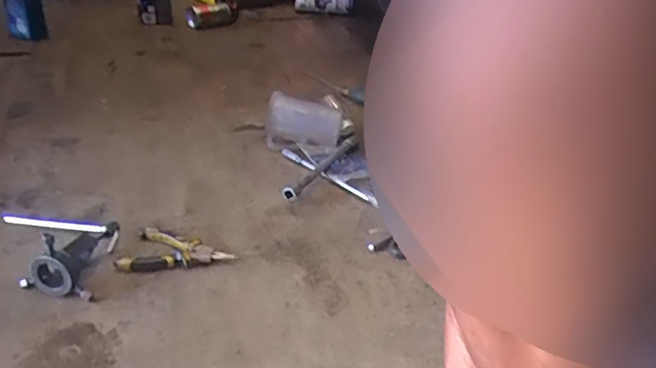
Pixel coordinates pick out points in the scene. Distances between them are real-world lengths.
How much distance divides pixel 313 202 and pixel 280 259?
16.6cm

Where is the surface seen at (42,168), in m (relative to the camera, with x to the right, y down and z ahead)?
(-0.535, -0.029, 1.059)

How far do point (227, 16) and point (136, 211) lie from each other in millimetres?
1333

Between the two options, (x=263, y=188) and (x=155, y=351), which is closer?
(x=155, y=351)

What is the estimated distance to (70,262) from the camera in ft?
2.277

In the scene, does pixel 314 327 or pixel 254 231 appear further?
pixel 254 231

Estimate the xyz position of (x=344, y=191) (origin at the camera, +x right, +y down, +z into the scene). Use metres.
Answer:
(0.029, 0.013, 0.963)

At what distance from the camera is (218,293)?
70.6 centimetres

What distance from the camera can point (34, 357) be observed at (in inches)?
24.21

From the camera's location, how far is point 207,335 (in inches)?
25.23

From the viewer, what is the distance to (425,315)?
26.69 inches

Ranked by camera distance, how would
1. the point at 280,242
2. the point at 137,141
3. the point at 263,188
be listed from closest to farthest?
the point at 280,242 → the point at 263,188 → the point at 137,141

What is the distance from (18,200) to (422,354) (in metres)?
0.716

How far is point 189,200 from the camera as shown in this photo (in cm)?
93.5

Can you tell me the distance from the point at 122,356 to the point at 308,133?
585 mm

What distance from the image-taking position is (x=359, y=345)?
0.639 m

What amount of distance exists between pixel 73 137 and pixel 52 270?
0.547 meters

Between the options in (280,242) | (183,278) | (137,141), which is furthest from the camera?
(137,141)

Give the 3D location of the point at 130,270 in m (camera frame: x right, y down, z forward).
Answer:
(-0.261, 0.115, 0.743)

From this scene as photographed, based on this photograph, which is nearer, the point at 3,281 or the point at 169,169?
the point at 3,281

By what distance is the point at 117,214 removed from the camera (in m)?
0.881

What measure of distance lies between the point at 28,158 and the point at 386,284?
770 millimetres

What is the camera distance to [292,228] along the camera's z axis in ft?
2.803
